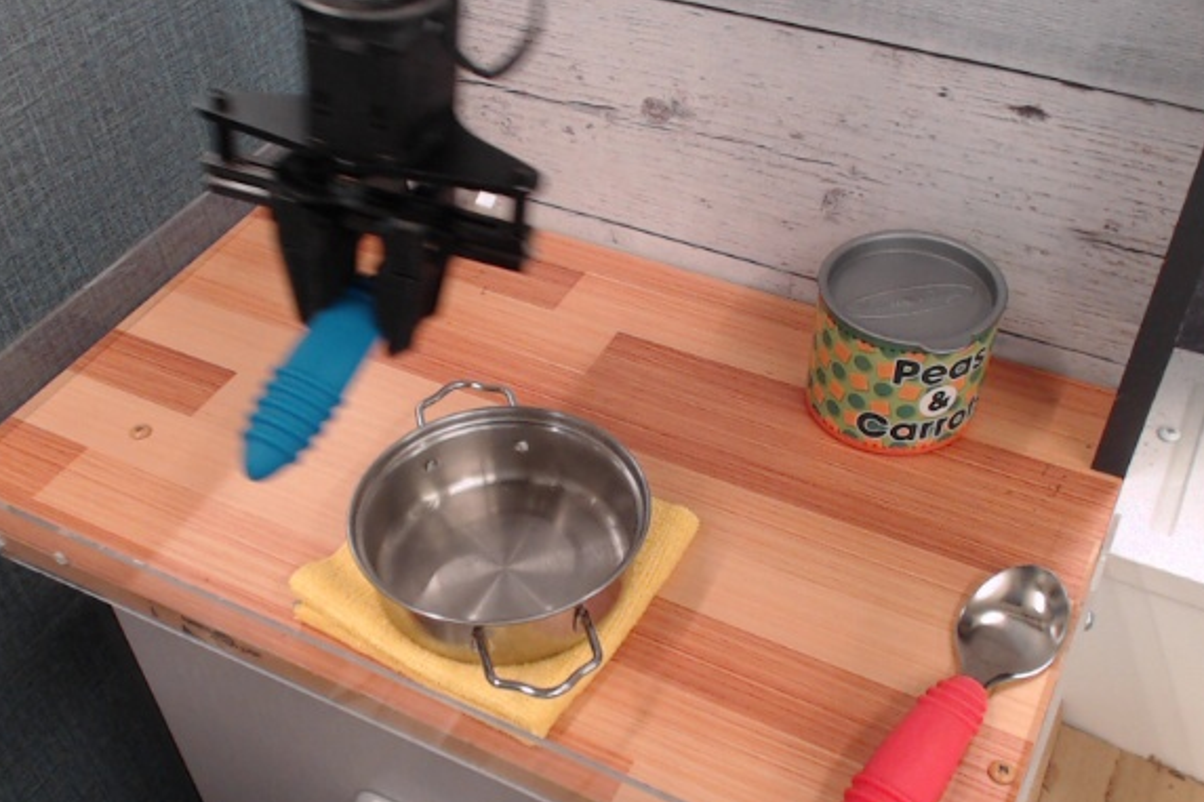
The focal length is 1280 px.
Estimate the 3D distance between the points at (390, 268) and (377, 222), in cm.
1.5
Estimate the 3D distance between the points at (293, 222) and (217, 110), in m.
0.037
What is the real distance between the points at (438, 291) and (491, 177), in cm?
5.8
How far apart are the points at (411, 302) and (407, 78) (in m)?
0.067
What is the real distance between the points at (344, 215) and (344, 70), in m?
0.050
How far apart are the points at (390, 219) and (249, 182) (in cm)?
4.5
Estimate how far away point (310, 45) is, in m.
0.335
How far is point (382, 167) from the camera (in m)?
0.353
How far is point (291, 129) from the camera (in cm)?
36.2
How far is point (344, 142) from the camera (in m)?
0.352
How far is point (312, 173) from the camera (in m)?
0.370
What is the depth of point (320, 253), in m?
0.380
